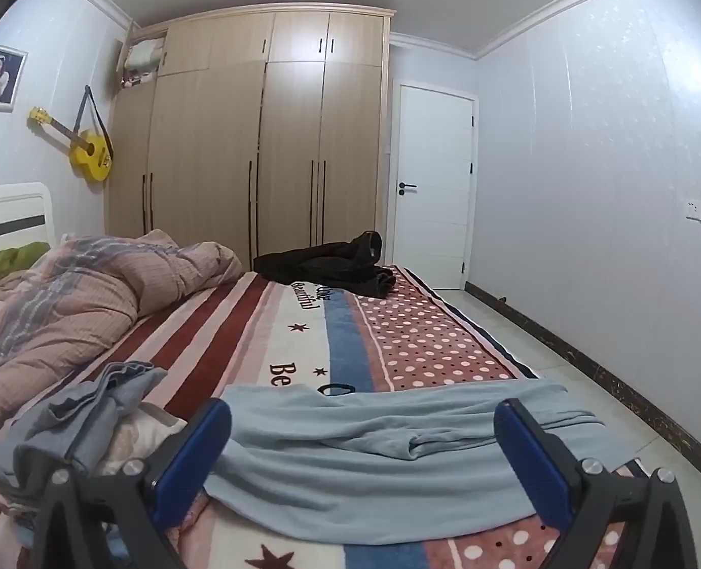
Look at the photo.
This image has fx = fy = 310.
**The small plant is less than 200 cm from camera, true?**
Can't see any small plant.

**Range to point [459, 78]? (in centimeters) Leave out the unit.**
247.5

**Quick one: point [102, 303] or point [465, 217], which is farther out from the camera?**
point [465, 217]

